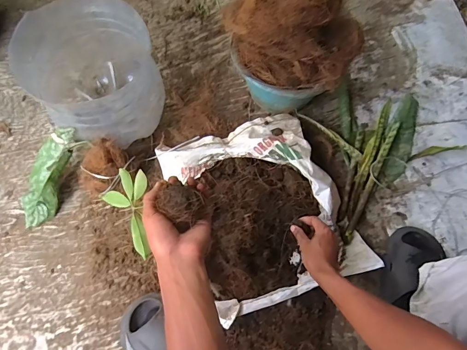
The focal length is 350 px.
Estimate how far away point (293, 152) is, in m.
0.692
